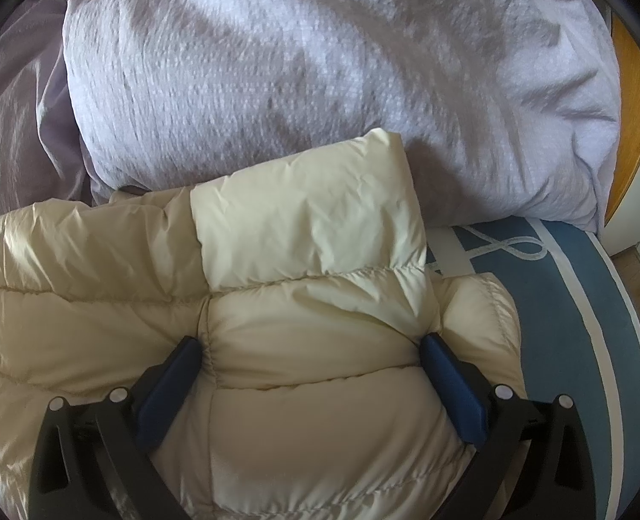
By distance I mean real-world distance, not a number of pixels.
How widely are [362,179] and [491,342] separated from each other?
8.5 cm

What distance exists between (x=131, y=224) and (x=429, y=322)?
0.142 meters

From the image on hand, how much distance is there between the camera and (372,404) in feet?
0.274

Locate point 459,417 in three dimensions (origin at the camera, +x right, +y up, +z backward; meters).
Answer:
(0.048, -0.053, -0.068)

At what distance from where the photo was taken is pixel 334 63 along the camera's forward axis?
79 millimetres

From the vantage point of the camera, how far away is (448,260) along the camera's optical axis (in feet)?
0.524

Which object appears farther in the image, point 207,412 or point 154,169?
point 154,169

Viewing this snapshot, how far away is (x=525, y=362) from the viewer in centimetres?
11.2

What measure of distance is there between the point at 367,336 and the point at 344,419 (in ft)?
0.109

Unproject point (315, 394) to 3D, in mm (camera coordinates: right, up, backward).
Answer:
(-1, -51, -91)

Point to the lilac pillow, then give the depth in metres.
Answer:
[335,74], 0.082 metres

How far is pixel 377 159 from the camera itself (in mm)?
89

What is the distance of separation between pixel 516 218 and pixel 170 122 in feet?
0.878

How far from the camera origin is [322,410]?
0.276ft

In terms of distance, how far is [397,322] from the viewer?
0.099m

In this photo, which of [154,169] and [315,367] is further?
[154,169]

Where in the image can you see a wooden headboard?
(633,117)

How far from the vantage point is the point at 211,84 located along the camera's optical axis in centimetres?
8.2

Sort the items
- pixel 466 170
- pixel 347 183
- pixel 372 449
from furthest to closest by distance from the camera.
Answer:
pixel 466 170
pixel 347 183
pixel 372 449
